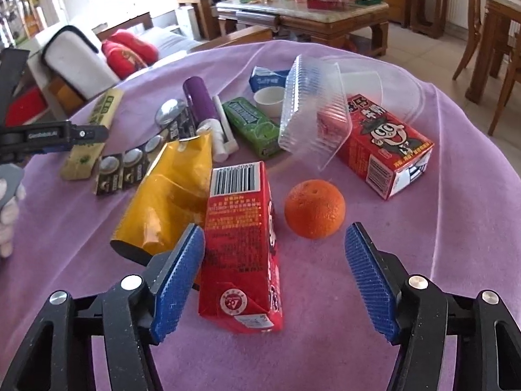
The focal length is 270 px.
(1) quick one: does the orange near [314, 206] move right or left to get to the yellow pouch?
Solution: left
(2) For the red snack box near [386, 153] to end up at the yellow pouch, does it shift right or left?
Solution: left
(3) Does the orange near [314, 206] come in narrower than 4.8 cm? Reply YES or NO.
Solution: YES
